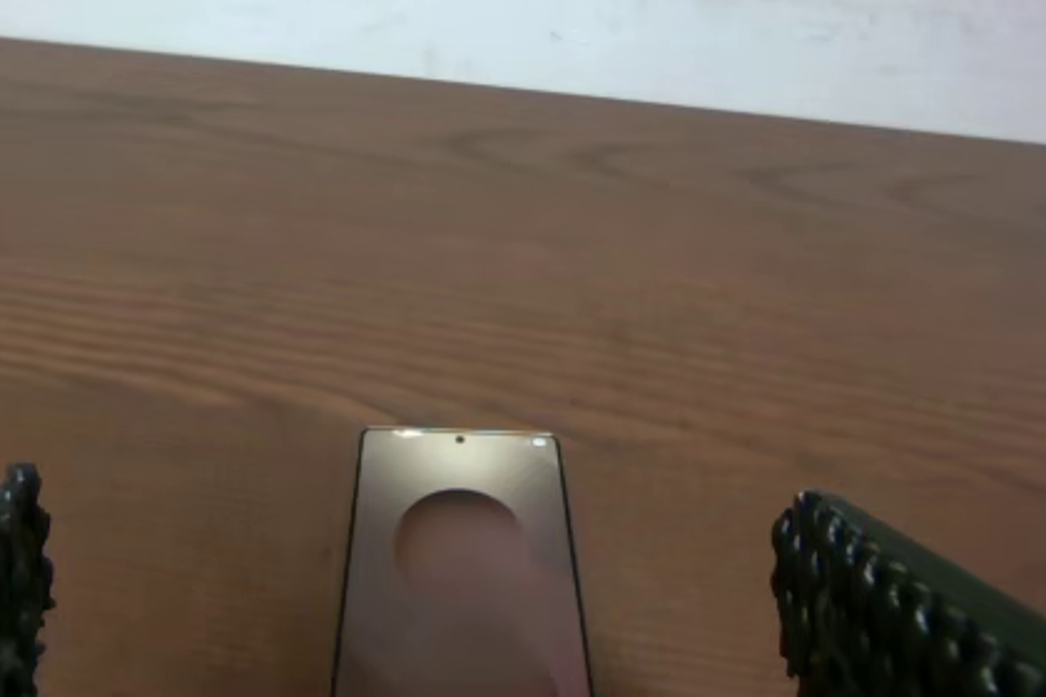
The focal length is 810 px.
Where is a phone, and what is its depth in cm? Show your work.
Location: (461, 623)
Edge pixels: (347, 562), (574, 562)
Span in the image = 574 − 347 = 227 px
True span ≈ 7.7 cm
Depth = focal length × true span ÷ span in the image = 810 × 7.7 ÷ 227 = 27.5 cm
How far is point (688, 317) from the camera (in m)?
0.397
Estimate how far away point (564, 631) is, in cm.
25.5
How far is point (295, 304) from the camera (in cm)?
38.4
